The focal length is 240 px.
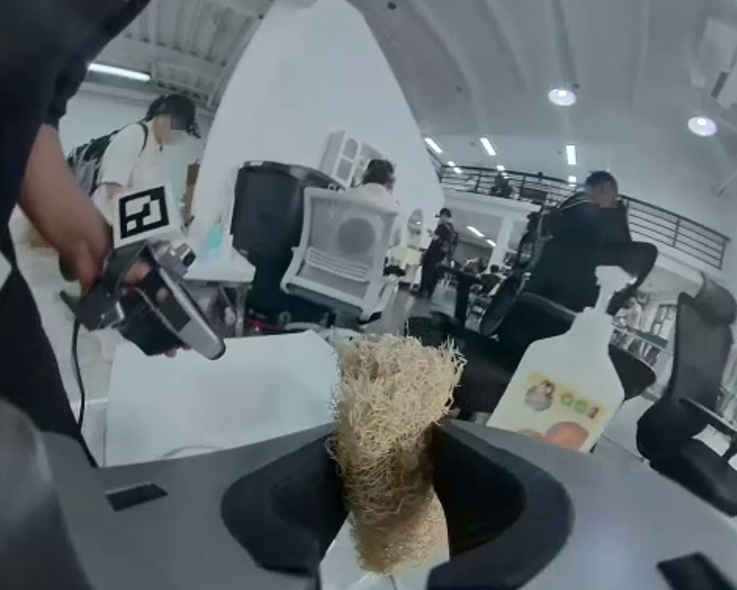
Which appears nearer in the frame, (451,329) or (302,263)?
(451,329)

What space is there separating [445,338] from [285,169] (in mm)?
1254

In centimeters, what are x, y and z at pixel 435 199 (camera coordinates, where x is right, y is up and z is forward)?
(127.9, 188.2, 434.8)

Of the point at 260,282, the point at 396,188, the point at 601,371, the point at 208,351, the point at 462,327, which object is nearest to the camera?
the point at 601,371

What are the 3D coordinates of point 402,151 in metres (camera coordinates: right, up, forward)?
(0.486, 2.239, 3.353)

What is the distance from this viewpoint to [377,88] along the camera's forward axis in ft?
8.736

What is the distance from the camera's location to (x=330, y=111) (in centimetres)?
239.5

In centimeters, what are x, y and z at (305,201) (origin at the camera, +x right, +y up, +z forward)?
(-29.9, 44.0, 108.0)

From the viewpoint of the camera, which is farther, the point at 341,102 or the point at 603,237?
the point at 341,102

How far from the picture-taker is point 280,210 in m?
1.352

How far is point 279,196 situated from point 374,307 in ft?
2.870

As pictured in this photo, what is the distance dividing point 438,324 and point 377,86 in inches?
134.92

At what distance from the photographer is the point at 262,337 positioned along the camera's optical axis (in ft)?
1.598

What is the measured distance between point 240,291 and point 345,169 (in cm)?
228.9

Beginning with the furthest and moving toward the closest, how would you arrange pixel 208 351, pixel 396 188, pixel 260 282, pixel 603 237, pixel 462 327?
pixel 396 188, pixel 260 282, pixel 462 327, pixel 603 237, pixel 208 351

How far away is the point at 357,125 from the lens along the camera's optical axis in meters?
2.712

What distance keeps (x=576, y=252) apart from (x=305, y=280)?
1.186m

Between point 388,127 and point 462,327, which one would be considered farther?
point 388,127

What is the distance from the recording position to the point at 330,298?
1.136 meters

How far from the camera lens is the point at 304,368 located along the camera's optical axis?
433 mm

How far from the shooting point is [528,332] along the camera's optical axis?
82.3 centimetres

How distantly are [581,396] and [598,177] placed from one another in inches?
62.85

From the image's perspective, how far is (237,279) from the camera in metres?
0.893
